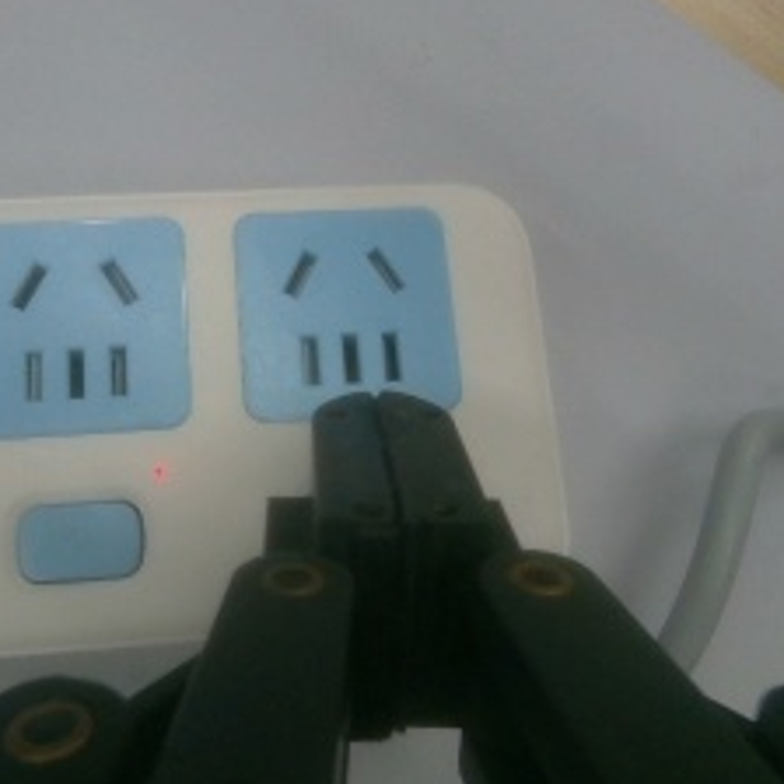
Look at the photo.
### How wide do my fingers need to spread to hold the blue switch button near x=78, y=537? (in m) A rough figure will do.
0.01 m

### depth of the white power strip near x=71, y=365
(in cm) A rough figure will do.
12 cm

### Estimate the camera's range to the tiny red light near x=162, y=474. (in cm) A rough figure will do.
11 cm

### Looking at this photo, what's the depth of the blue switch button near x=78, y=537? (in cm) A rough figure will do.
11 cm

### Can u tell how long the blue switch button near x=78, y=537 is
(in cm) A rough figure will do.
2 cm

